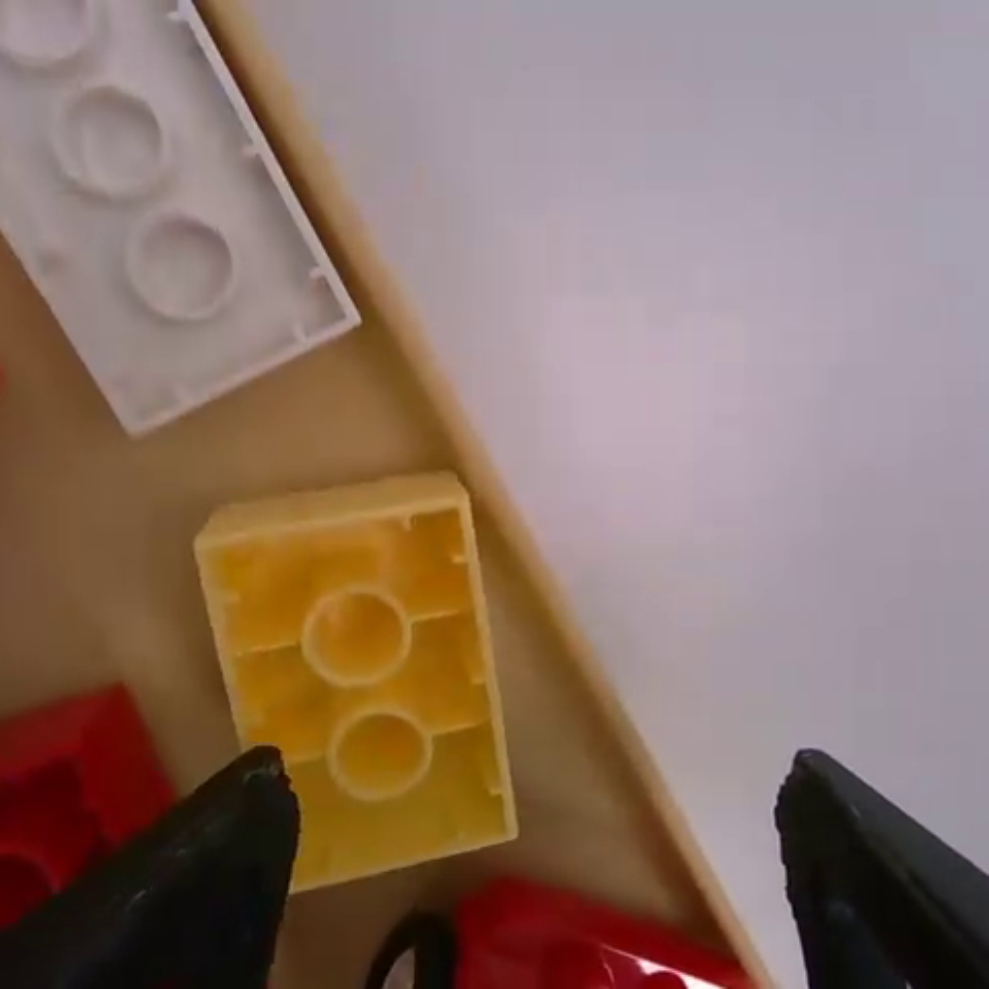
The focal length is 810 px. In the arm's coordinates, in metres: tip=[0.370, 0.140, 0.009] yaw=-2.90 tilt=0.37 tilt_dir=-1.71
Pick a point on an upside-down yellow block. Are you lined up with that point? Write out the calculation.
Upside-down yellow block: at (363, 670)
Where the gripper would land: (517, 740)
Error right in the picture: about -0.021 m
Error up in the picture: about 0.012 m
Picture right, in the arm's axes = (cos(yaw), sin(yaw)) = (cos(-2.90), sin(-2.90)) = (-0.971, -0.239)
Picture up, in the arm's axes = (-sin(yaw), cos(yaw)) = (0.239, -0.971)
Move = error right * picture right + error up * picture up = -0.021 * (-0.971, -0.239) + 0.012 * (0.239, -0.971) = (0.023, -0.007) m
New position = tip + move = (0.370, 0.140) + (0.023, -0.007) = (0.393, 0.133) m
Distance to move = sqrt(0.023^2 + (-0.007)^2) = 0.024 m
Lined up (within 0.02 m)? 0.024 >= 0.02, so no
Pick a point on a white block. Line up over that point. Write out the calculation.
White block: at (120, 209)
Where the gripper would land: (517, 740)
Error right in the picture: about -0.048 m
Error up in the picture: about 0.069 m
Picture right, in the arm's axes = (cos(yaw), sin(yaw)) = (cos(-2.90), sin(-2.90)) = (-0.971, -0.239)
Picture up, in the arm's axes = (-sin(yaw), cos(yaw)) = (0.239, -0.971)
Move = error right * picture right + error up * picture up = -0.048 * (-0.971, -0.239) + 0.069 * (0.239, -0.971) = (0.063, -0.056) m
New position = tip + move = (0.370, 0.140) + (0.063, -0.056) = (0.433, 0.084) m
Distance to move = sqrt(0.063^2 + (-0.056)^2) = 0.084 m
Lined up already (within 0.02 m)? 0.084 >= 0.02, so no
